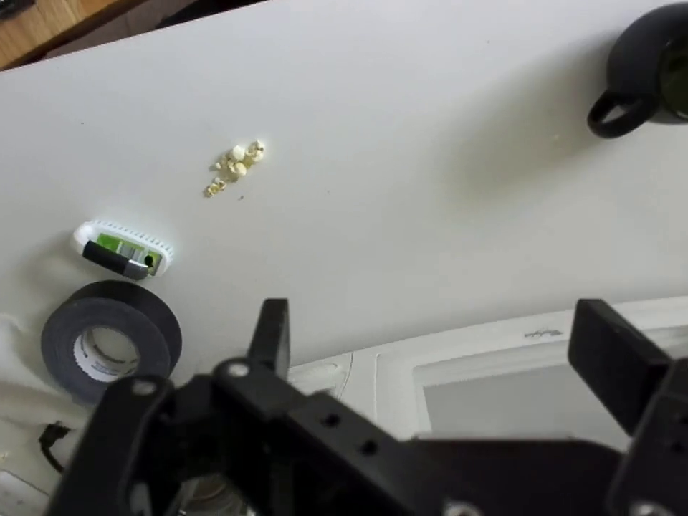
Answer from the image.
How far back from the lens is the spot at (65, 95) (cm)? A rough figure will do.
55
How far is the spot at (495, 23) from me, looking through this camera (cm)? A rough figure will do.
52
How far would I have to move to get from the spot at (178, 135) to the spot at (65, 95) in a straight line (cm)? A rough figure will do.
12
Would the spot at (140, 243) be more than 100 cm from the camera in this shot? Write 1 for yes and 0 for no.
0
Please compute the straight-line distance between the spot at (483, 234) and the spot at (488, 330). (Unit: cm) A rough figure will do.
11
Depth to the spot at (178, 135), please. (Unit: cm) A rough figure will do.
56
